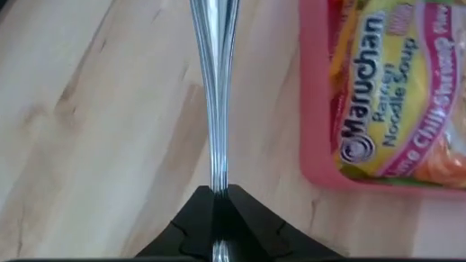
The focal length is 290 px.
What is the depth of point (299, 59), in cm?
25.8
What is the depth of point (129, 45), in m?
0.262
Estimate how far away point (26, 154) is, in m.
0.237
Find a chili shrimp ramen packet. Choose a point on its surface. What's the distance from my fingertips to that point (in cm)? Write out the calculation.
Where the fingertips would meet: at (221, 199), depth ≈ 11.0 cm
Chili shrimp ramen packet: at (407, 118), depth ≈ 19.0 cm
Forward = object depth − fingertip depth = 19.0 − 11.0 = 8.0 cm
Right of the fingertips ≈ 13.0 cm
Down from the fingertips ≈ -3.9 cm
Total distance = √(forward² + right² + down²) = √(8.0² + 13.0² + (-3.9)²) = 15.8 cm
